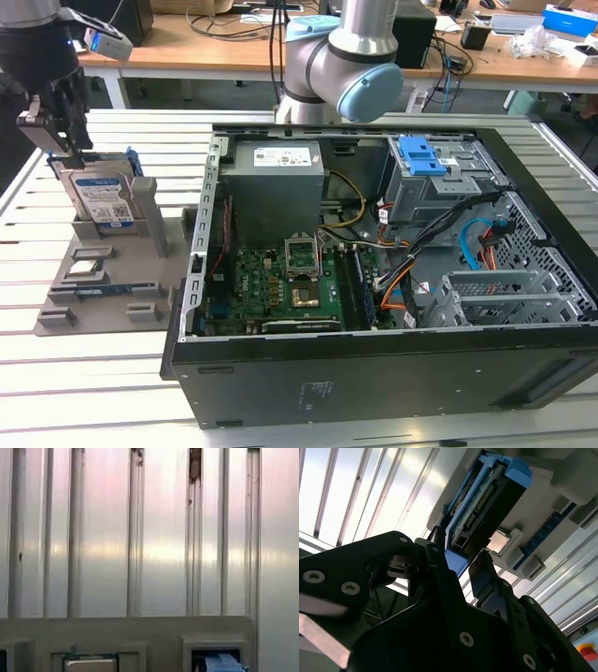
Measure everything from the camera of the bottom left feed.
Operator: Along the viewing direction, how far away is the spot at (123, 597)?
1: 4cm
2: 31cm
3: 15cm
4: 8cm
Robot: 2
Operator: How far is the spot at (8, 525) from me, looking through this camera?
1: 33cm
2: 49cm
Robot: 1
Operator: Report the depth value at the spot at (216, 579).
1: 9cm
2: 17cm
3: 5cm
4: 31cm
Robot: 4
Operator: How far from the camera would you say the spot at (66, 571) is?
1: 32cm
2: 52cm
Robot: 1
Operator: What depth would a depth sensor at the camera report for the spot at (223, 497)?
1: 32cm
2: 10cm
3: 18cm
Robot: 1
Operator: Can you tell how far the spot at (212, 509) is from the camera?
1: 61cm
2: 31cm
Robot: 2
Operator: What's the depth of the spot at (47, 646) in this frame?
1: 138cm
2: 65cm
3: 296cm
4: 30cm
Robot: 4
